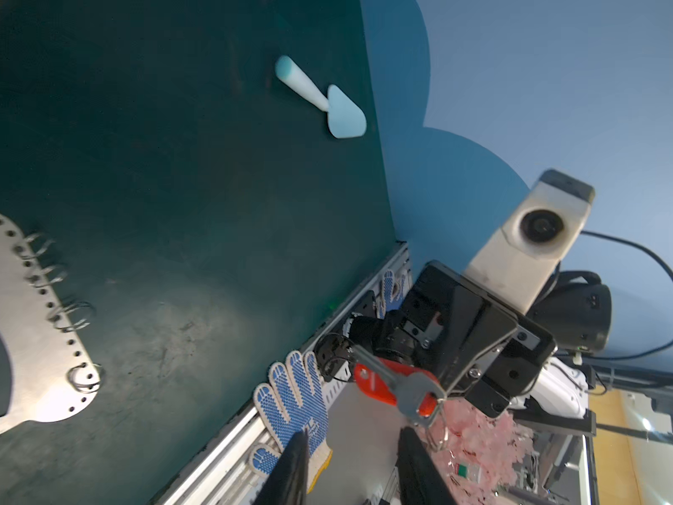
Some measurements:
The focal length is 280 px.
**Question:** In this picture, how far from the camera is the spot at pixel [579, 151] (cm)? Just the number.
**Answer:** 49.8

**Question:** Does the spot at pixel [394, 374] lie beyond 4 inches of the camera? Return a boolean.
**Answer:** True

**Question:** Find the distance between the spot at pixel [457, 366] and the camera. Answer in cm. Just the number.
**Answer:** 15.5

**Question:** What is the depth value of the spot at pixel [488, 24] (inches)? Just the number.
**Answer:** 20.0

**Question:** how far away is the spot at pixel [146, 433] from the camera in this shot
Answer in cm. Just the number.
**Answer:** 26.4

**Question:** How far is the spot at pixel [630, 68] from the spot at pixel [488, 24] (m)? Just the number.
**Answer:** 0.226

